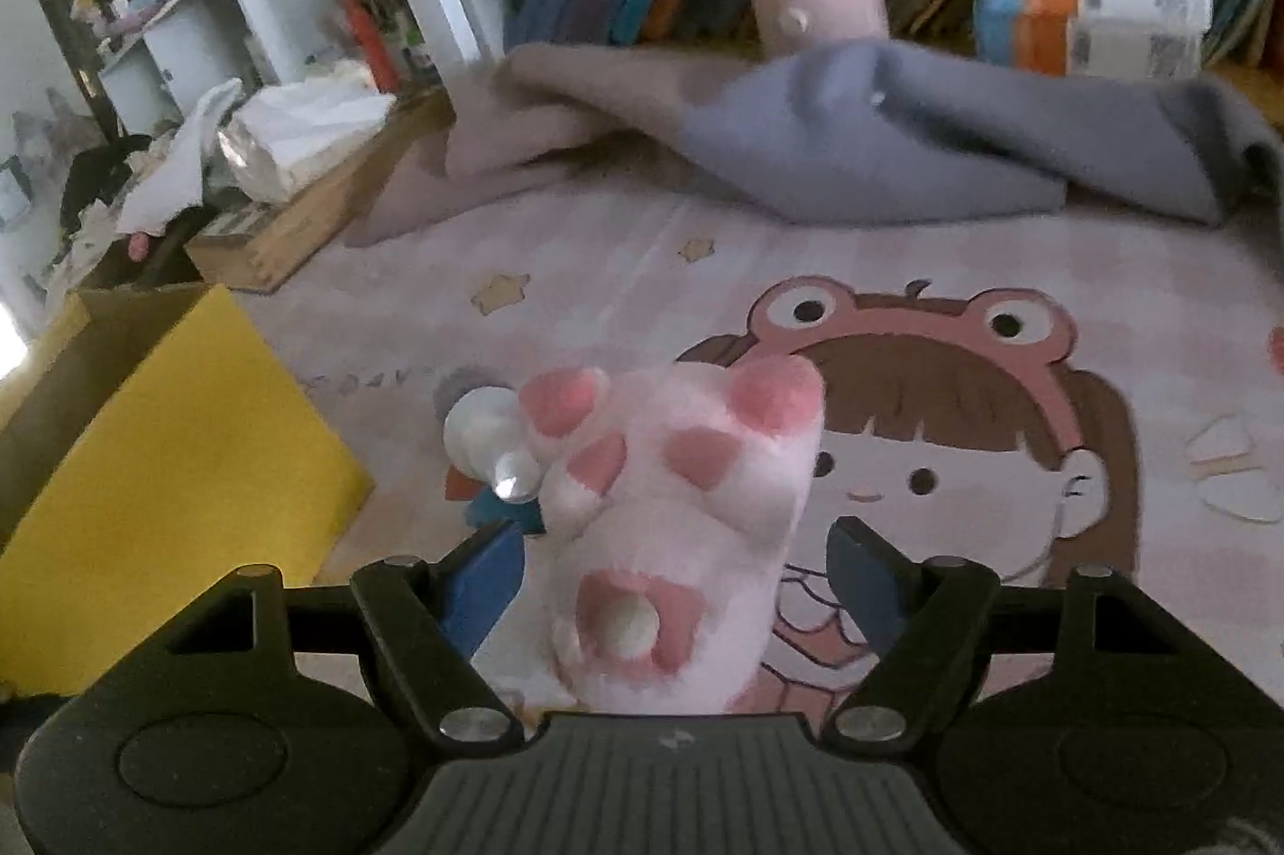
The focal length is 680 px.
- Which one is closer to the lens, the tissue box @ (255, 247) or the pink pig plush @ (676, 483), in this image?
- The pink pig plush.
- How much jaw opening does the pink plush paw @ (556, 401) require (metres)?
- Approximately 0.024 m.
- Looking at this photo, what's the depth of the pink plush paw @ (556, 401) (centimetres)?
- Approximately 18.3 cm.
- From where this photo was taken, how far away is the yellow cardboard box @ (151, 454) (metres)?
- Approximately 0.179 m.
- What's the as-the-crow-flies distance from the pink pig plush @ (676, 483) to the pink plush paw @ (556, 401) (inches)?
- Approximately 1.7 in.
